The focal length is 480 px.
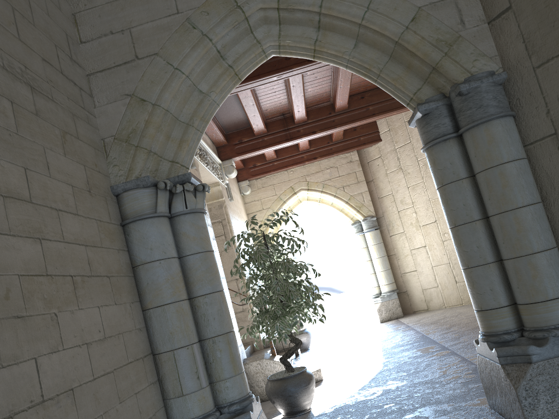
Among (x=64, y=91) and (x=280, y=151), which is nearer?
(x=64, y=91)

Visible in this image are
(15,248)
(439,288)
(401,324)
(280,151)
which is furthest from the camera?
(280,151)

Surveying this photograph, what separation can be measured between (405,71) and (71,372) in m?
2.21

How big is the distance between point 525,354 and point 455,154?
1.06 metres

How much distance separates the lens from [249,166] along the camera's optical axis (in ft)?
27.4

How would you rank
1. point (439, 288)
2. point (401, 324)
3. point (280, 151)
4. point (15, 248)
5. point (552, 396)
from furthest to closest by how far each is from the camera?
1. point (280, 151)
2. point (439, 288)
3. point (401, 324)
4. point (552, 396)
5. point (15, 248)

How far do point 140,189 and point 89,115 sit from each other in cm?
47

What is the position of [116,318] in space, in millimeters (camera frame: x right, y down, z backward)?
(-741, 394, -2191)

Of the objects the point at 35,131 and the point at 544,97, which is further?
the point at 544,97

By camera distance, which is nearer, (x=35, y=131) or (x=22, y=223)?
(x=22, y=223)

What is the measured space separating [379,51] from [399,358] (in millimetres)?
3209

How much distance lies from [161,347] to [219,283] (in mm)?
474

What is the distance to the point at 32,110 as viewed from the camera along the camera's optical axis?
1.96 m

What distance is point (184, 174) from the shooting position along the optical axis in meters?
2.69

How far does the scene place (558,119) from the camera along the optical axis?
233 centimetres

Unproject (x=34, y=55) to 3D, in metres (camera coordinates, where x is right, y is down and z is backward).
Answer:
(-1.07, -0.77, -2.11)

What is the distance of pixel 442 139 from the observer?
2586 millimetres

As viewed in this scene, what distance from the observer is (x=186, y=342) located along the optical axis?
248 centimetres

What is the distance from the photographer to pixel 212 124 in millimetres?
5969

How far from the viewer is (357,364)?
5.14 metres

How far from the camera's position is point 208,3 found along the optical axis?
2.64 metres

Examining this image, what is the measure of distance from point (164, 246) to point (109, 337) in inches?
24.1

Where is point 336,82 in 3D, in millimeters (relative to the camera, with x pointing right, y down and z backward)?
(689, -1824, -5901)
